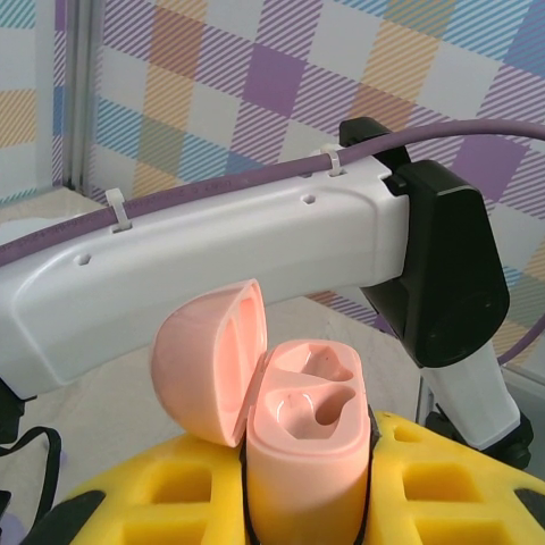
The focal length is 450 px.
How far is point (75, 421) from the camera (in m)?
0.443
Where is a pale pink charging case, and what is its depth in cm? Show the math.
Location: (296, 396)
Opposite edges: (199, 296), (361, 520)
Span in pixels = sqrt((361 - 199)^2 + (520 - 296)^2) = 276 px
Real span ≈ 4.5 cm
Distance = focal length * real span / span in pixels = 450 * 4.5 / 276 = 7.3 cm
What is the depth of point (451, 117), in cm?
65.0
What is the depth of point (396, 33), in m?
0.625
